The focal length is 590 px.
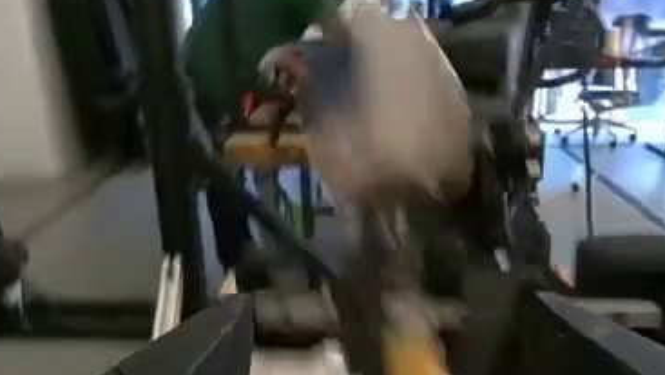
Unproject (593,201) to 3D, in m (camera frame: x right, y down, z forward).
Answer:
(1.504, 0.085, 3.360)

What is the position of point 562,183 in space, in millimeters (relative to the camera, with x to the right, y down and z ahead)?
(1408, -20, 3582)

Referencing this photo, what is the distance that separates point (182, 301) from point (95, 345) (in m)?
0.12

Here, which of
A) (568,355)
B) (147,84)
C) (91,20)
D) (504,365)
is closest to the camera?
(568,355)

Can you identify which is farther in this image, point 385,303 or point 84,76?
point 84,76

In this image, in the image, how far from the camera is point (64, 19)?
144.17 inches

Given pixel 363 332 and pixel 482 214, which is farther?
pixel 482 214

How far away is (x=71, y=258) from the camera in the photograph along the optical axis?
283.6 cm

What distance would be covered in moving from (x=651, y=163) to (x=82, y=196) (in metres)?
3.82

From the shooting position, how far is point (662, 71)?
402.9 cm

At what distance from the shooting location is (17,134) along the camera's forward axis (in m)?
3.70

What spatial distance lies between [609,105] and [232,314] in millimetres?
4521

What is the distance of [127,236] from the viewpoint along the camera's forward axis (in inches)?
120.38

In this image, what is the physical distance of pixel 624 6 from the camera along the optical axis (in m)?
4.04

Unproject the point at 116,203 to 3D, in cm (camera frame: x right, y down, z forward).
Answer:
(-129.1, 10.2, 357.4)

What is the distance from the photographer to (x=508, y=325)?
0.705 feet

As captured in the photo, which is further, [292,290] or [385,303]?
[292,290]

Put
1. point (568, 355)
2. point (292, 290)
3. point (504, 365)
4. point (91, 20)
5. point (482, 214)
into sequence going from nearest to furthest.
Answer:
point (568, 355)
point (504, 365)
point (482, 214)
point (292, 290)
point (91, 20)

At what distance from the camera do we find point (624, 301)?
230 millimetres

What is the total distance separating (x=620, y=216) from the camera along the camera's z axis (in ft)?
10.27

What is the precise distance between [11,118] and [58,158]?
349mm

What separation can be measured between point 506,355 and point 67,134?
13.344 ft

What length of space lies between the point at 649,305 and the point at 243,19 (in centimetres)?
174.0
